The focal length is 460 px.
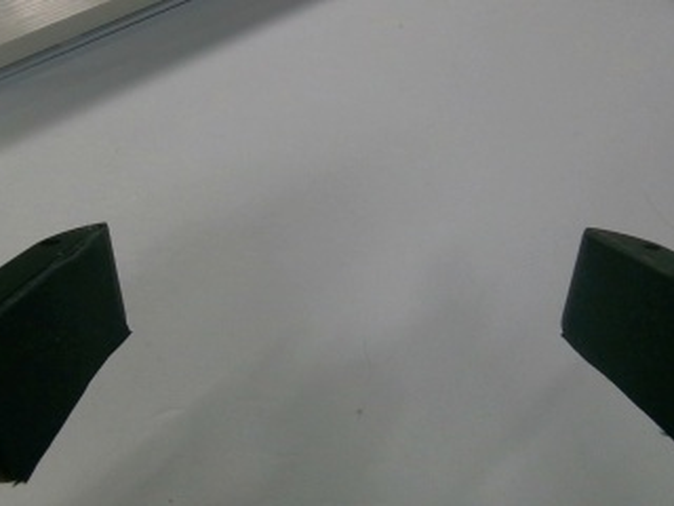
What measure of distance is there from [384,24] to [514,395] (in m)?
0.184

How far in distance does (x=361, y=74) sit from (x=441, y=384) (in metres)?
0.141

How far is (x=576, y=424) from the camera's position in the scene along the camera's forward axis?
0.125m

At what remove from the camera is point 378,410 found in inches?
4.90

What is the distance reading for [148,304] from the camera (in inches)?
5.44

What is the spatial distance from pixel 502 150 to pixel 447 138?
2.1 cm

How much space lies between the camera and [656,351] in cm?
7.3

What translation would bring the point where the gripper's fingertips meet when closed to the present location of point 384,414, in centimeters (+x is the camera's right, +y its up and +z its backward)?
(0.9, -3.7, -1.1)

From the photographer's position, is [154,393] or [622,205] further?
[622,205]

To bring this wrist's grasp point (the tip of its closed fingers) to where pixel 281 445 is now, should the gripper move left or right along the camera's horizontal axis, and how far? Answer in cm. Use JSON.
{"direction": "left", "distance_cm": 1.8}

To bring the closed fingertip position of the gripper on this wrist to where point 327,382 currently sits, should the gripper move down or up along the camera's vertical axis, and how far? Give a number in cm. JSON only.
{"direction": "down", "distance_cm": 3.0}

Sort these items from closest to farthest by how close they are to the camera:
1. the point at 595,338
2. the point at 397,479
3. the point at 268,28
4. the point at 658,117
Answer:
the point at 595,338
the point at 397,479
the point at 658,117
the point at 268,28

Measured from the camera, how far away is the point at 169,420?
0.391 ft

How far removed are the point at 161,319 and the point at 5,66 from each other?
15.0cm

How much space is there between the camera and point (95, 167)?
16.9cm

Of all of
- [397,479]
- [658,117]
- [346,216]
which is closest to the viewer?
[397,479]

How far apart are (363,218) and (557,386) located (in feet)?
0.256

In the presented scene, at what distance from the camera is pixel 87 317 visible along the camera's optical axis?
78mm

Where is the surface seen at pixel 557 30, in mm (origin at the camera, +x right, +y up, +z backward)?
(107, 108, -227)

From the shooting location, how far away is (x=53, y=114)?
7.26 inches

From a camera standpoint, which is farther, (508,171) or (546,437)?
(508,171)

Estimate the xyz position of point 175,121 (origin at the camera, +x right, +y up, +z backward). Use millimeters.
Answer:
(-67, 55, -185)

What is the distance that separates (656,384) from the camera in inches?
2.87

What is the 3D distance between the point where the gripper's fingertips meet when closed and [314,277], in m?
0.036

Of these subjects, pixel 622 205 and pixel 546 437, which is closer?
pixel 546 437

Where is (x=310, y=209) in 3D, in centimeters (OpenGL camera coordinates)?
(-1.0, 1.5, -16.2)

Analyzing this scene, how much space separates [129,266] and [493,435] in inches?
4.72
